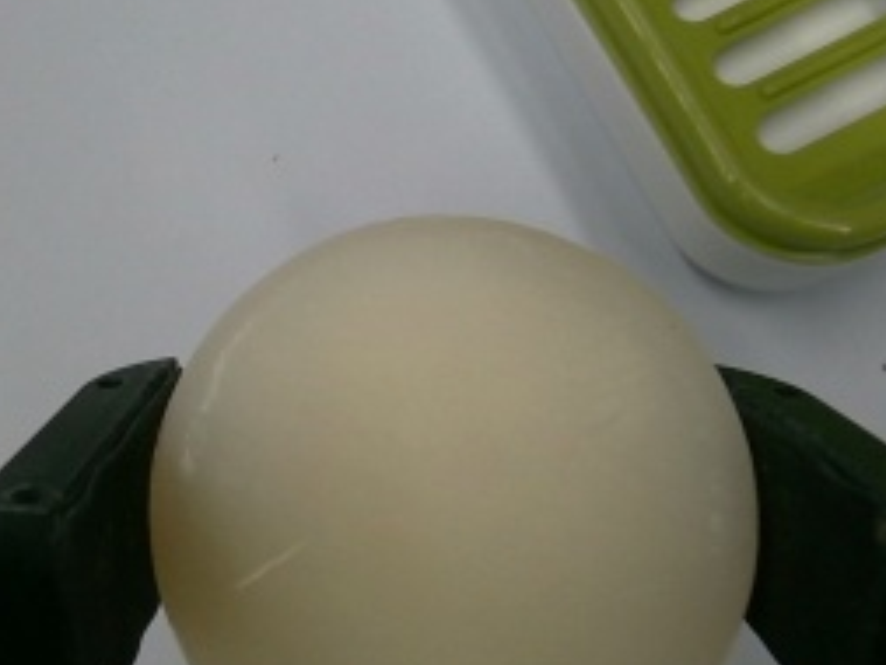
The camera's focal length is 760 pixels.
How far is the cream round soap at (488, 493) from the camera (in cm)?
7.9
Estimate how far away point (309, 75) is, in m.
0.181
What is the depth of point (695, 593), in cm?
7.4
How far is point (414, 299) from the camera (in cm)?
7.6
